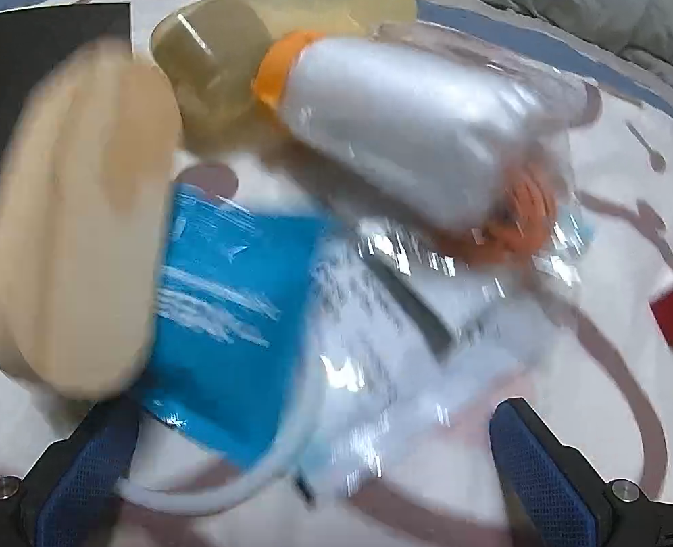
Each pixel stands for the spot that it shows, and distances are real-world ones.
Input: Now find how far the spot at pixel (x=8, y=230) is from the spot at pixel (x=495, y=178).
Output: 4.3 inches
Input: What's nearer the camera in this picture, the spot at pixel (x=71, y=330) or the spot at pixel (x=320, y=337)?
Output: the spot at pixel (x=71, y=330)
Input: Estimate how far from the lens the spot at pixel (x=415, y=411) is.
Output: 4.0 inches
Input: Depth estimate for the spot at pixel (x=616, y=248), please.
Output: 5.9 inches
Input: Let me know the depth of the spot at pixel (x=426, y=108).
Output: 3.6 inches
